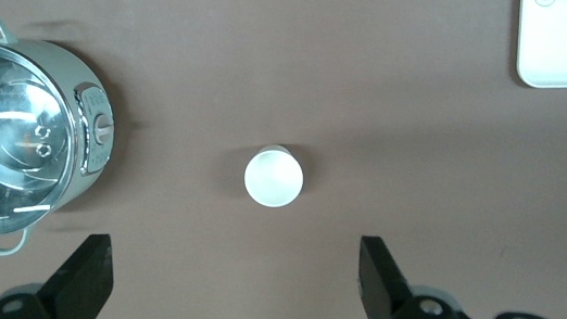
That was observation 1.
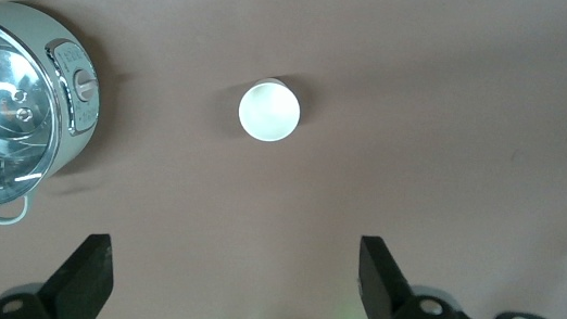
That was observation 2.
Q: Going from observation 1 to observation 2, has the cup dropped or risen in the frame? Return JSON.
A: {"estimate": "risen"}
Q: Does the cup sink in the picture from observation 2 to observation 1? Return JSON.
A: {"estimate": "yes"}
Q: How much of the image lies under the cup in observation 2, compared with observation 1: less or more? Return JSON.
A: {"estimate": "more"}
